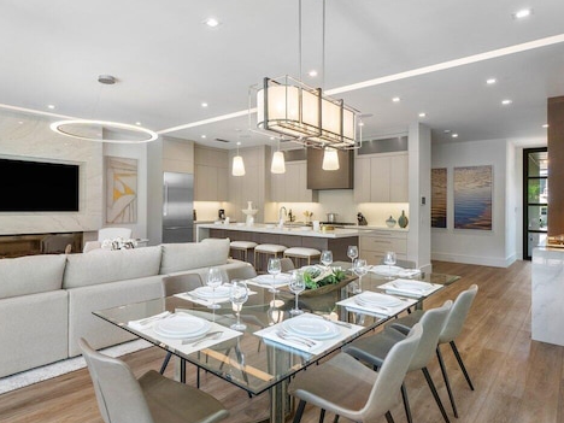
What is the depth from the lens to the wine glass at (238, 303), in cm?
196.8
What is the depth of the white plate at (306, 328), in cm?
173.0
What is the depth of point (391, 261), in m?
3.168
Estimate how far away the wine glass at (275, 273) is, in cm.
263.9
